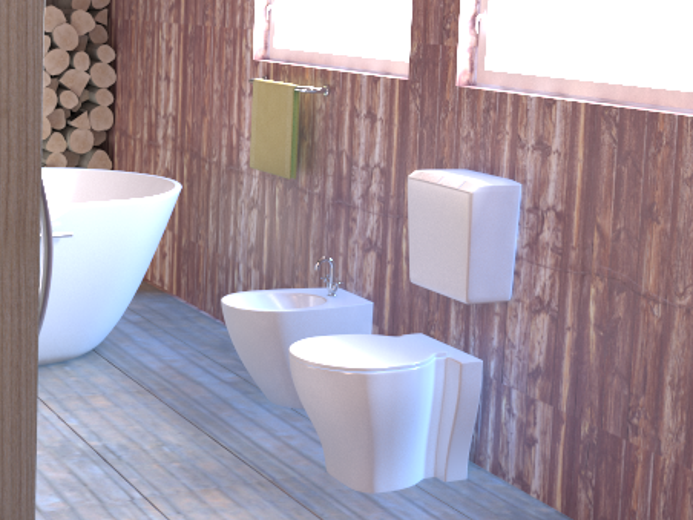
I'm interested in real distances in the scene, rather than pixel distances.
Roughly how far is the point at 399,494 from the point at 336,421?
0.30 metres

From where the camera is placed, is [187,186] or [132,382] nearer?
[132,382]

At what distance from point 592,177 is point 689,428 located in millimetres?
721

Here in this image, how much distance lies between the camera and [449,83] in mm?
4322

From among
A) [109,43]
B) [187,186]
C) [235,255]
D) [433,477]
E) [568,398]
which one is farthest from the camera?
[109,43]

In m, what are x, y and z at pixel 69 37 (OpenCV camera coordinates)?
(-1.44, -1.16, 6.98)

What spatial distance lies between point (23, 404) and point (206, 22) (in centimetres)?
425

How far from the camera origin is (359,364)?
3895mm

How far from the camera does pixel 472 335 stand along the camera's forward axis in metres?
4.29

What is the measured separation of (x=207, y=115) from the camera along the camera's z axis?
6.08 meters

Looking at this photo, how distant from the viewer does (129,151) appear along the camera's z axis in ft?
23.0

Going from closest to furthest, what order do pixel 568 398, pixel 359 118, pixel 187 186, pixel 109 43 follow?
pixel 568 398 → pixel 359 118 → pixel 187 186 → pixel 109 43

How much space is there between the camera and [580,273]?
380cm

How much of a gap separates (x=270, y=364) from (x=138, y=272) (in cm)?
87

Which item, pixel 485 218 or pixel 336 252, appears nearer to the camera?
pixel 485 218

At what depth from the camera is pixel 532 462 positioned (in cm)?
405

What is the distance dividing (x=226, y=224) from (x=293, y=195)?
0.69 m

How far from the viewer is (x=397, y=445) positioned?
4.00m

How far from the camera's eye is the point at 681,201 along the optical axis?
3430 mm

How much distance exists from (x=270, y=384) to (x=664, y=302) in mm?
1666

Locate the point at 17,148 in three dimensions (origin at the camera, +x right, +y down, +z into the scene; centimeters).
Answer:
(-47, -16, 192)

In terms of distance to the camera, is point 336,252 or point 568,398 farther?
point 336,252

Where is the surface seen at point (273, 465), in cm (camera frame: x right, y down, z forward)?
(-22, 63, 421)
